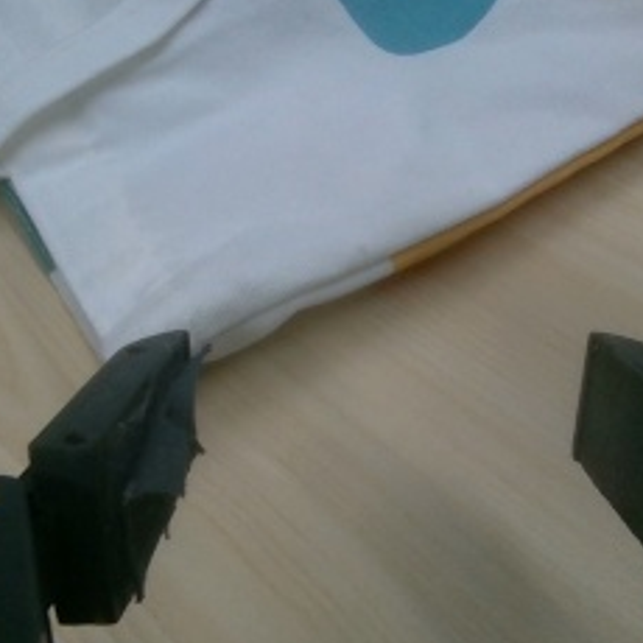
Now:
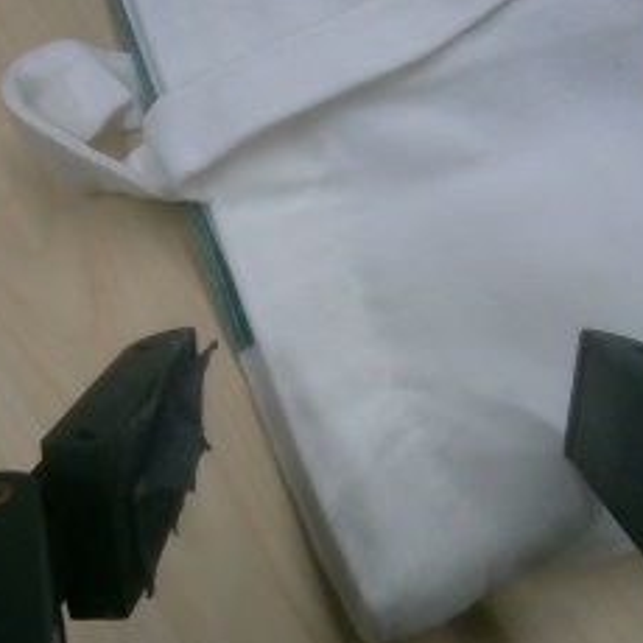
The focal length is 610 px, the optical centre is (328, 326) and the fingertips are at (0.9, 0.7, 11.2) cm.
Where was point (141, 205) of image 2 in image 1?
out of view
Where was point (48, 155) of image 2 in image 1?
out of view
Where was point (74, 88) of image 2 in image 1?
out of view
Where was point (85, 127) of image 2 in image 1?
out of view
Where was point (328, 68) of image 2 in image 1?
[83, 64]
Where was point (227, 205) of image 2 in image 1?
[23, 174]
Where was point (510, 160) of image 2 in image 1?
[237, 100]
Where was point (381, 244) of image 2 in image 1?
[144, 175]
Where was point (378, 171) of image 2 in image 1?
[137, 129]
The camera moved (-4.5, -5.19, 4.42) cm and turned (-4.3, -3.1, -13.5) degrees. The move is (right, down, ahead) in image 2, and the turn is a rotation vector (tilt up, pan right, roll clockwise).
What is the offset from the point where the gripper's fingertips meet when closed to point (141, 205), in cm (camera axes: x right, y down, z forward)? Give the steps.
Match in image 1: out of view, so can't triangulate
Depth ~ 16.4 cm
Right of the camera = (x - centre x) * depth / focal length = (141 - 328) * 16.4 / 610 = -5.0 cm
Down from the camera = (y - centre y) * depth / focal length = (205 - 326) * 16.4 / 610 = -3.3 cm
Offset = (right, down, depth) - fingertips = (-5.0, -3.3, 16.4) - (0.9, 0.7, 11.2) = (-5.9, -4.0, 5.2) cm
Between the fingers? no
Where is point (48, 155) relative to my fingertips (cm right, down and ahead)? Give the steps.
Match in image 1: out of view, so can't triangulate
Depth ~ 14.6 cm
Right of the camera = (x - centre x) * depth / focal length = (48 - 328) * 14.6 / 610 = -6.7 cm
Down from the camera = (y - centre y) * depth / focal length = (155 - 326) * 14.6 / 610 = -4.1 cm
Offset = (right, down, depth) - fingertips = (-6.7, -4.1, 14.6) - (0.9, 0.7, 11.2) = (-7.6, -4.8, 3.4) cm
Between the fingers? no
